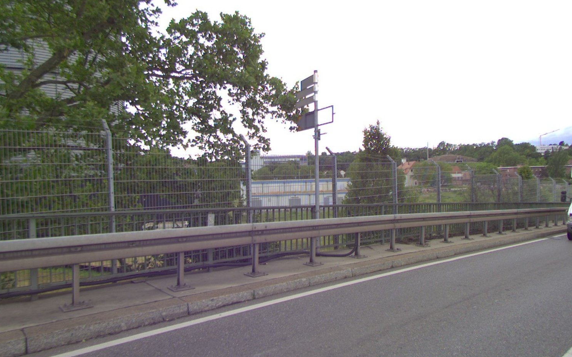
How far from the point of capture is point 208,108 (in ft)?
29.8

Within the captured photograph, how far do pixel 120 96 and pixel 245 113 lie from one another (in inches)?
216

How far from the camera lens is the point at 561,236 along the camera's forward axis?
1389 centimetres

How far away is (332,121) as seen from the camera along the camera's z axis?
7.51 m

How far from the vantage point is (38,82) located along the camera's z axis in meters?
7.47

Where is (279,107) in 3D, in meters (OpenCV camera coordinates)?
(-0.20, -2.06, 11.48)

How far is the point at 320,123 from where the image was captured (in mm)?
7760

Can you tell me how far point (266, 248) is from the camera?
8561mm

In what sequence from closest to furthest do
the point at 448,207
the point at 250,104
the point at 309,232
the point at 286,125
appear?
the point at 309,232 < the point at 250,104 < the point at 286,125 < the point at 448,207

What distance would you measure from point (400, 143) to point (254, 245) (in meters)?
9.26

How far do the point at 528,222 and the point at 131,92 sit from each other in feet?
48.9

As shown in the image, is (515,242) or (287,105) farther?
(515,242)

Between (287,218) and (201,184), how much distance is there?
2.90 metres

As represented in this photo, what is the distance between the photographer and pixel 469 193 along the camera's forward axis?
13.6 m

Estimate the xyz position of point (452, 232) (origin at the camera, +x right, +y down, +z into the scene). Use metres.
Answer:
(5.22, 1.63, 12.25)

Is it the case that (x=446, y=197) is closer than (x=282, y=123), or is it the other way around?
(x=282, y=123)

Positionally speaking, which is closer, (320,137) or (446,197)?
(320,137)

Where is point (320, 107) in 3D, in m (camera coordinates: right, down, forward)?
(0.69, -1.38, 7.76)

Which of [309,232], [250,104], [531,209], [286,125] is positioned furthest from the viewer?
[531,209]

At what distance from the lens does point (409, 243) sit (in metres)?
9.77

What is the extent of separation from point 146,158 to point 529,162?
86.0 ft

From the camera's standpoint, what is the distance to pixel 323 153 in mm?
8472

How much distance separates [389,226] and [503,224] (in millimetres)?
7076
